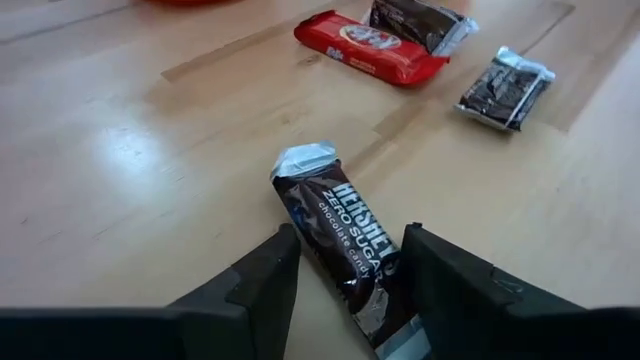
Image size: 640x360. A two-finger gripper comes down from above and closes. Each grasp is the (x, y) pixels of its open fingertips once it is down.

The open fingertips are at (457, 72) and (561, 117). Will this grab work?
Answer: Yes

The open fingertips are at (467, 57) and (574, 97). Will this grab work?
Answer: Yes

